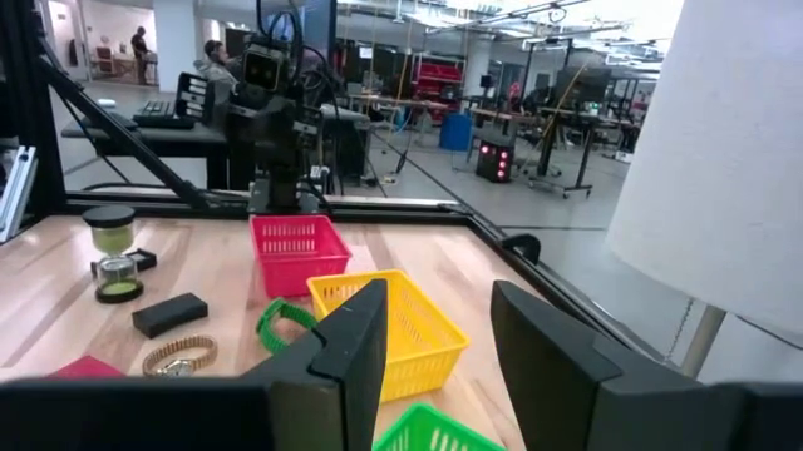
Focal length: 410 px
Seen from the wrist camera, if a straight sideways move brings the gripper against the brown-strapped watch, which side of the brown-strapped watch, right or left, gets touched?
Right
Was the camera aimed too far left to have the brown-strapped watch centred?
No
